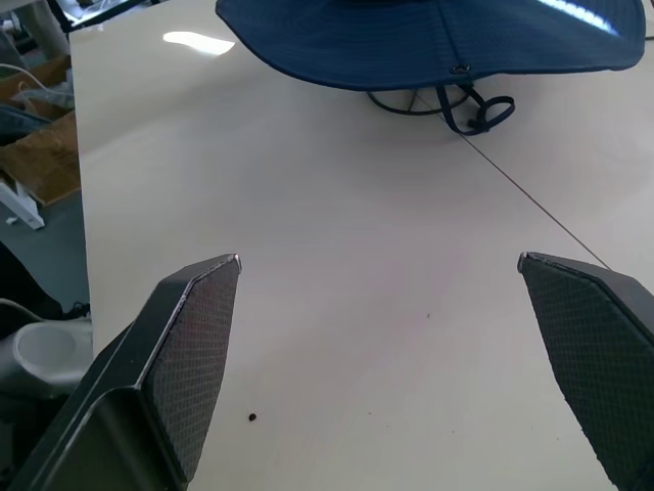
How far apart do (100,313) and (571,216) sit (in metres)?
0.39

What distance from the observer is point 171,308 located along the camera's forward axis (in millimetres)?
69

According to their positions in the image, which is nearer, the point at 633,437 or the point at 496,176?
the point at 633,437

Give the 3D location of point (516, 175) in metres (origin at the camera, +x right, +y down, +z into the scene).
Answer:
(0.171, -0.061, 0.352)

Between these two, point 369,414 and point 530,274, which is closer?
point 530,274

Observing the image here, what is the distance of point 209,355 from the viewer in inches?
3.16

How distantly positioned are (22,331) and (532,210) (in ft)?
1.86

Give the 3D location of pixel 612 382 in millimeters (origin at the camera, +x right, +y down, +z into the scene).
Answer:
(51, 24, 70)

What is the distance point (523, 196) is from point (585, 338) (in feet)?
0.95

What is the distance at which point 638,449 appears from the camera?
0.07m

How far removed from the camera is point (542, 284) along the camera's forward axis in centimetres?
9.3

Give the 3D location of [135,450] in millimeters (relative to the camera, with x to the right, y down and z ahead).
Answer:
(-28, 31, 60)

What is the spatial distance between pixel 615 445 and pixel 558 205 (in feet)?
0.99

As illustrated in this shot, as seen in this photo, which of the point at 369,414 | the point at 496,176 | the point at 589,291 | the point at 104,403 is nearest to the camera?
the point at 104,403

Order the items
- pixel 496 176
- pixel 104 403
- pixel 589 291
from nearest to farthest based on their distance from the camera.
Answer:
pixel 104 403 → pixel 589 291 → pixel 496 176

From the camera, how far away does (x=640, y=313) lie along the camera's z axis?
6.6 cm

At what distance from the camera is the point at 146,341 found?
6.3 centimetres

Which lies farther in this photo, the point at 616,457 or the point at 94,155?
the point at 94,155

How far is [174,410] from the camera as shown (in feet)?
0.21

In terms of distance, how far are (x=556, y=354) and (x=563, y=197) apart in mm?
291

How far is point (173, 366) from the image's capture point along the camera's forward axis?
0.213 feet

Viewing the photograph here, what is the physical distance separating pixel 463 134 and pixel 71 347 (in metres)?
0.52

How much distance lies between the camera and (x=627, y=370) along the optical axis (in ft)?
0.22
